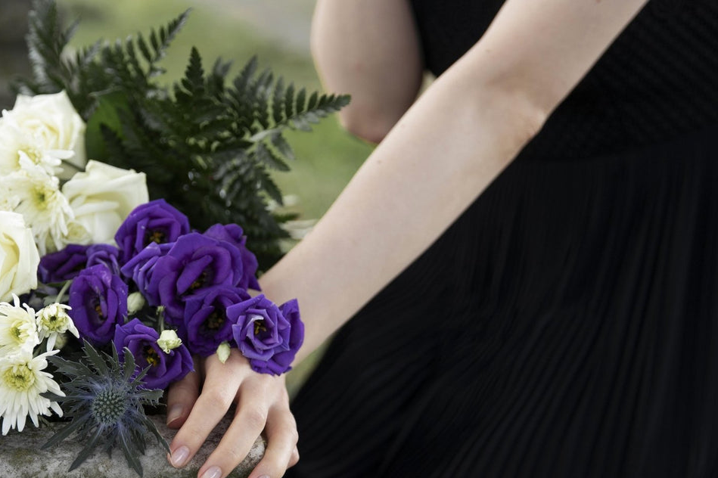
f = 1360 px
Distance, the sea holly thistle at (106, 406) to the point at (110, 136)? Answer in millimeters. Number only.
270

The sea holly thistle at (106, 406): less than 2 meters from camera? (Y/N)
Y

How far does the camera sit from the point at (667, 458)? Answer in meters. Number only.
0.994

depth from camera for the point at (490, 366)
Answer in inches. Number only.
41.3

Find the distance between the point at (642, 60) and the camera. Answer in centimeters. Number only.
100.2

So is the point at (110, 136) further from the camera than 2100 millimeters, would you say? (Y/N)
N

